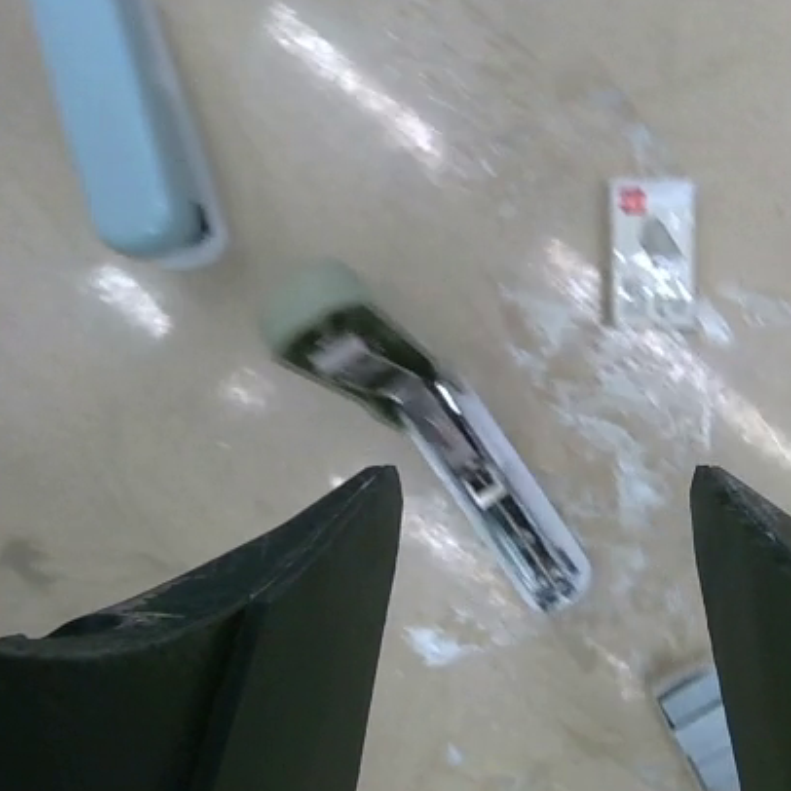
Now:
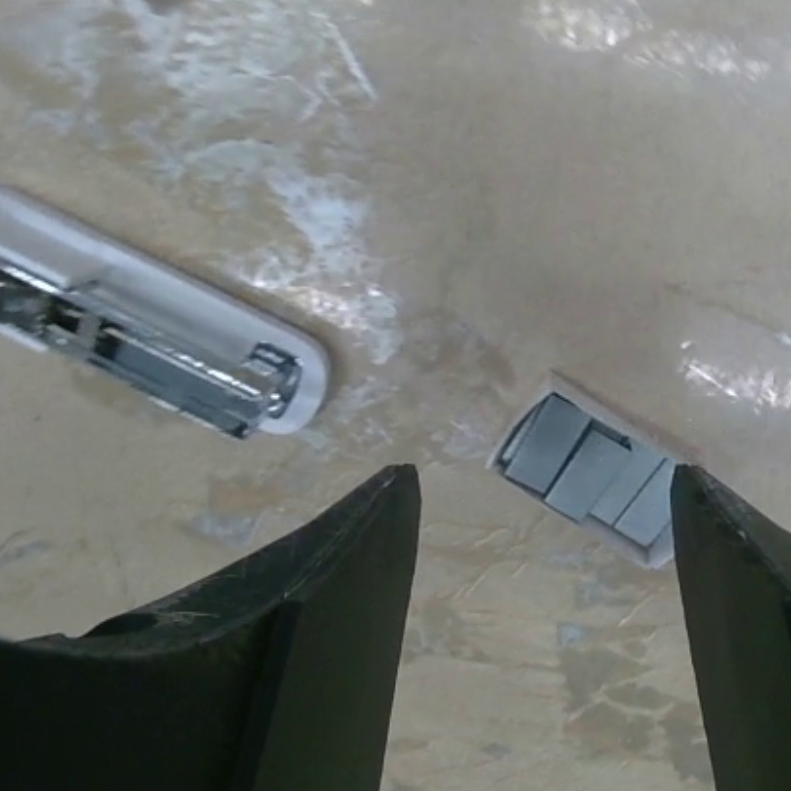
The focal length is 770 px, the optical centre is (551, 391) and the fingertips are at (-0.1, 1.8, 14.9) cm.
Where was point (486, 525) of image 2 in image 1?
[609, 726]
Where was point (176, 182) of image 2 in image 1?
[564, 427]
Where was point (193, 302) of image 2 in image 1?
[536, 499]
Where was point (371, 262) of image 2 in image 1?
[647, 531]
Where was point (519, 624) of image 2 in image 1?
out of view
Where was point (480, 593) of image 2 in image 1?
[575, 773]
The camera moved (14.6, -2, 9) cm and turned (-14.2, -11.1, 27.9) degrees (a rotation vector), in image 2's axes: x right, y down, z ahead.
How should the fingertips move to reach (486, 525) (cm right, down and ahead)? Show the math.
Same point in image 1: (609, 726)
Lens distortion: small
Corrected for the turn = (609, 726) rotated by (14.2, 11.1, -27.9) degrees = (854, 436)
Shift in x = 854 - 486 = 368 px
Pixels from centre = 854 - 551 = 303 px
Depth = (focal length * move right - pixels from centre * move ahead) / shift = (770 * 14.6 - 303 * 9) / 368 = (11242 - 2727) / 368 = 8515 / 368 = 23.1 cm
Right of the camera = (x - centre x) * depth / focal length = (486 - 551) * 23.1 / 770 = -1.9 cm
Down from the camera = (y - centre y) * depth / focal length = (525 - 391) * 23.1 / 770 = 4.0 cm
Offset = (right, down, depth) - fingertips = (-1.9, 4.0, 23.1) - (-0.1, 1.8, 14.9) = (-1.8, 2.2, 8.2) cm
Would the fingertips close on that exact spot? no
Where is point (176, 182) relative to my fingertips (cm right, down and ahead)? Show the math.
Same point in image 1: (564, 427)
Lens distortion: small
Corrected for the turn = (564, 427) rotated by (14.2, 11.1, -27.9) degrees = (681, 192)
Shift in x = 681 - 176 = 505 px
Pixels from centre = 681 - 551 = 130 px
Depth = (focal length * move right - pixels from centre * move ahead) / shift = (770 * 14.6 - 130 * 9) / 505 = (11242 - 1170) / 505 = 10072 / 505 = 19.9 cm
Right of the camera ~ -9.8 cm
Down from the camera ~ -5.5 cm
Offset = (right, down, depth) - fingertips = (-9.8, -5.5, 19.9) - (-0.1, 1.8, 14.9) = (-9.7, -7.3, 5.0) cm
Would the fingertips close on that exact spot? no
